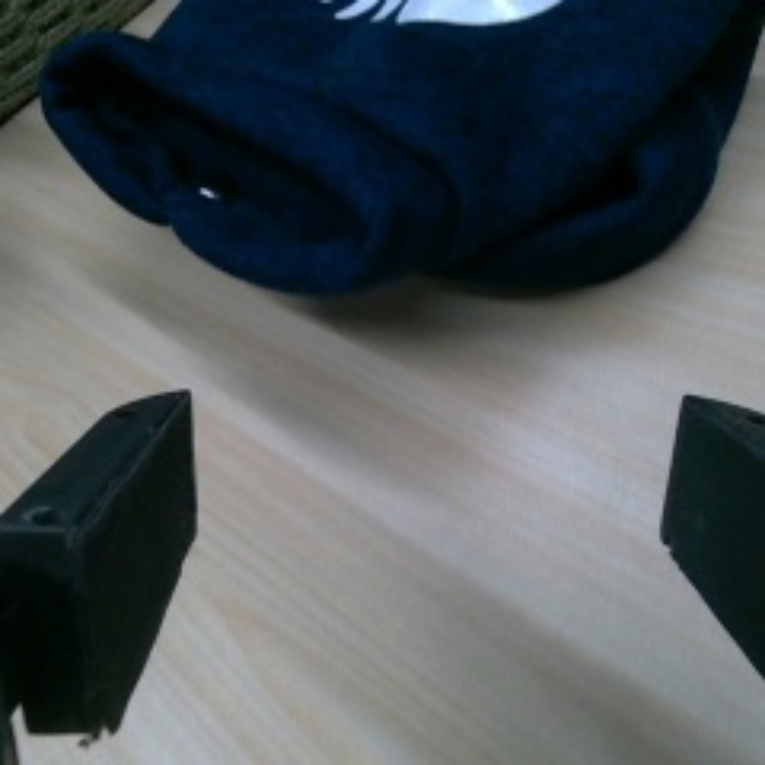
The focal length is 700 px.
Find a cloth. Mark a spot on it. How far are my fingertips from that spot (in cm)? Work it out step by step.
Where the fingertips would meet: at (417, 422), depth: about 11.2 cm
Cloth: at (371, 141), depth: about 16.2 cm
Forward = object depth - fingertip depth = 16.2 - 11.2 = 5.0 cm
Right of the fingertips: about -0.7 cm
Down from the fingertips: about -6.3 cm
Total distance = sqrt(forward^2 + right^2 + down^2) = sqrt(5.0^2 + (-0.7)^2 + (-6.3)^2) = 8.1 cm
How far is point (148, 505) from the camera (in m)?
0.078
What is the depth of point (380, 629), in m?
0.155
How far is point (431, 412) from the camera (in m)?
0.183
